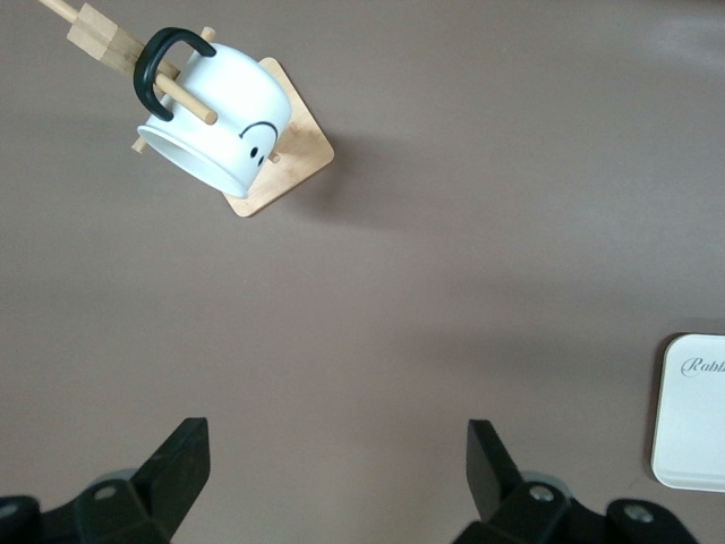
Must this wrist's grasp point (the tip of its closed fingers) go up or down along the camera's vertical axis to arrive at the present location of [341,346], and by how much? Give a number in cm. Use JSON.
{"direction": "down", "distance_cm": 3.7}

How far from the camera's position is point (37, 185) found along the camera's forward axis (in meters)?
0.63

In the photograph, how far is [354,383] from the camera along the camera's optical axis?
63.2cm

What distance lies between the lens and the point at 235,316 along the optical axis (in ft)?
2.08

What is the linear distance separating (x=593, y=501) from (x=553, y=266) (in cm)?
34.7

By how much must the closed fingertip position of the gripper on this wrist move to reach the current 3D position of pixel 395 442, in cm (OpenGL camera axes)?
(5.4, -17.9, -47.3)

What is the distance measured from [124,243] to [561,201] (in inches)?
24.31

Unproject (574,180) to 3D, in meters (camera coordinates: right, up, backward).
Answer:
(0.279, 0.128, -0.583)

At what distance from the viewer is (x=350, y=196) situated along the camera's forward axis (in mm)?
605

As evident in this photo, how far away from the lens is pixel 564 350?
0.61 m

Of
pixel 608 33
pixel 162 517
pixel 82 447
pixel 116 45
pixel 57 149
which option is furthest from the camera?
pixel 82 447

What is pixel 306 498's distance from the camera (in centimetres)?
65.6

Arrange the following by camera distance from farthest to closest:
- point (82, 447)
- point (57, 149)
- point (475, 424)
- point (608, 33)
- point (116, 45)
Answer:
point (82, 447), point (57, 149), point (608, 33), point (116, 45), point (475, 424)

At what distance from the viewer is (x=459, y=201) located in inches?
23.47

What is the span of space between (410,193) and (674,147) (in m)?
0.35

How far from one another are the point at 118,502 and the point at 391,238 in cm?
52.5

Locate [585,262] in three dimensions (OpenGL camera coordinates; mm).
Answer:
(297, 20, -594)

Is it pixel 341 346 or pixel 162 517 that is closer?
pixel 162 517

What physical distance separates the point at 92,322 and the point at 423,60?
604 millimetres

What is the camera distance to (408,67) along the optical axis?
582 millimetres

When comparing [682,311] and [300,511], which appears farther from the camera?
[300,511]

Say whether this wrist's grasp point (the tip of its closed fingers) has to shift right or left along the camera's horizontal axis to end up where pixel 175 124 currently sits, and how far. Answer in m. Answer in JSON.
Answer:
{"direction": "left", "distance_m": 0.124}

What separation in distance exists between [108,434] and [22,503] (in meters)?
0.68

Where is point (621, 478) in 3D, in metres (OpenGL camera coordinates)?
(0.365, -0.289, -0.622)

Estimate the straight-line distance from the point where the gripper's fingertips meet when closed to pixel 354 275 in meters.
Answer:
0.46

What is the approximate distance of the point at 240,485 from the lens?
2.166 ft
